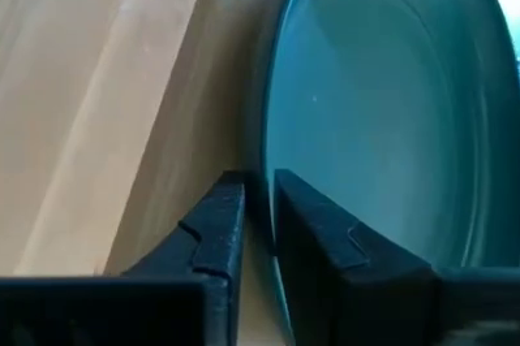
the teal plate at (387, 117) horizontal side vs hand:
Right
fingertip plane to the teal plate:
8.1cm
